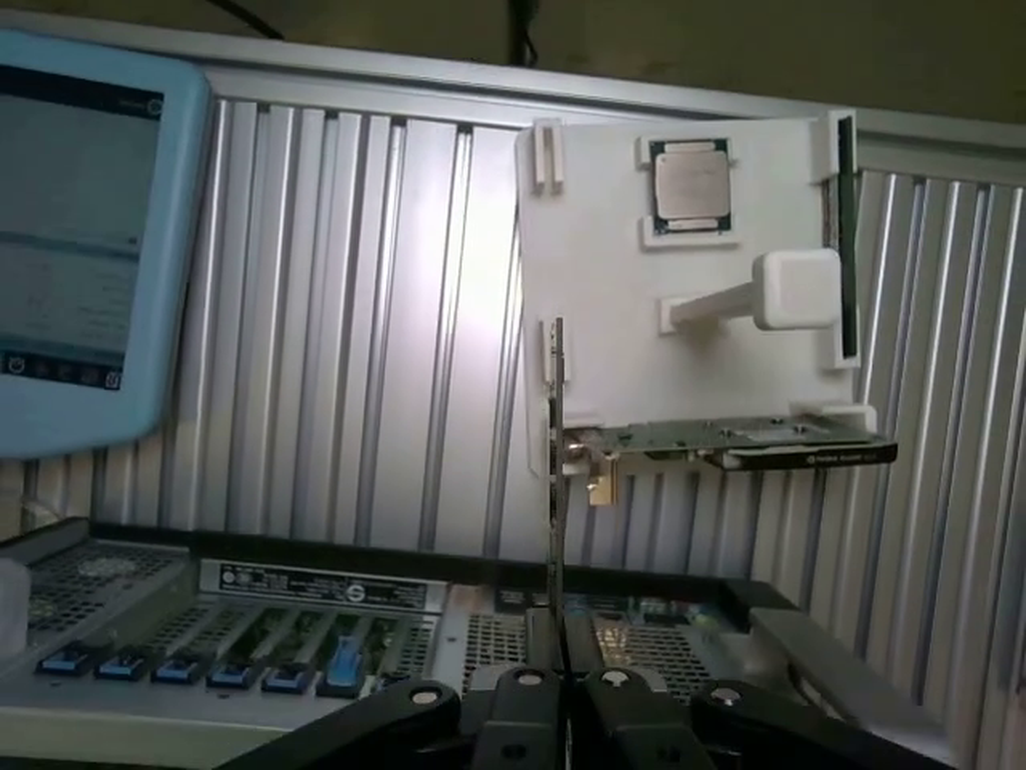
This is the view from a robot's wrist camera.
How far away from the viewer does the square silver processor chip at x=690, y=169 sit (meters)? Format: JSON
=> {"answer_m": 0.359}
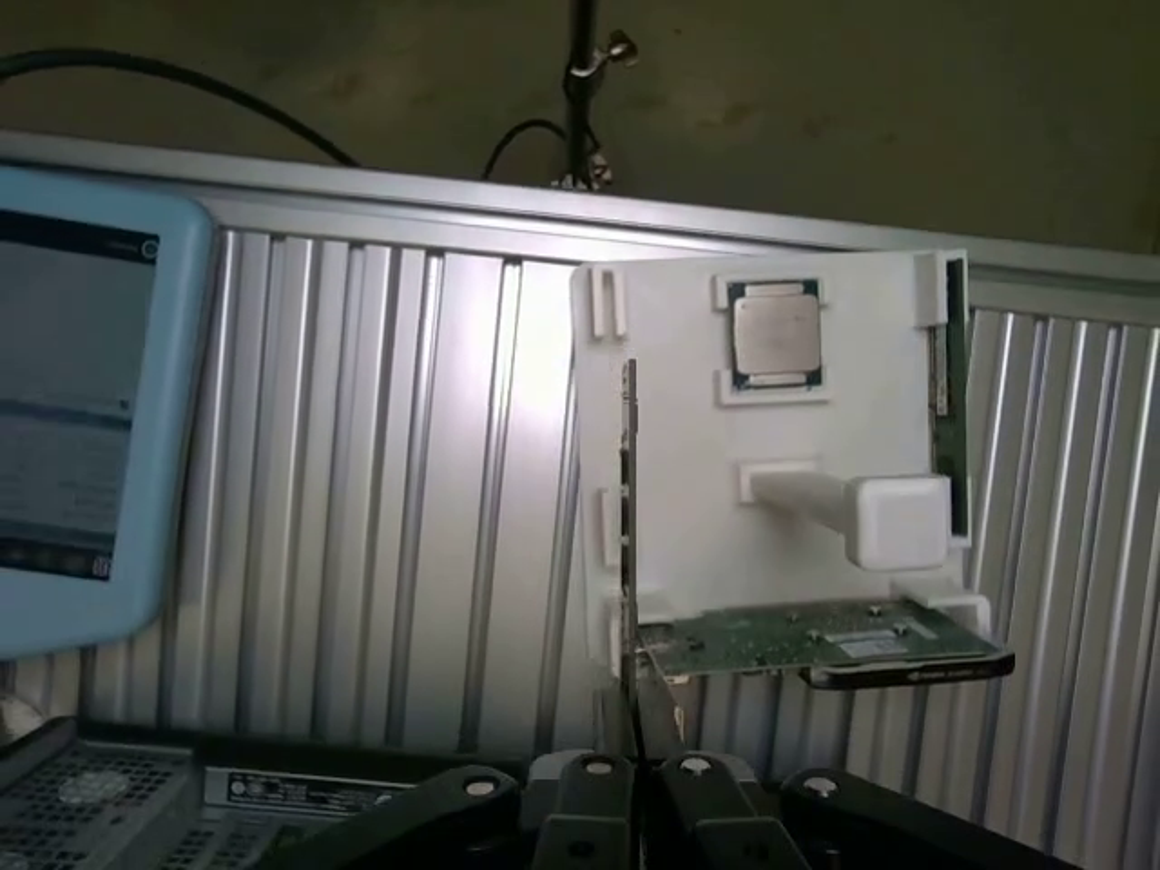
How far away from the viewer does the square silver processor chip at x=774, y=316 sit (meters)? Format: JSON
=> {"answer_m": 0.349}
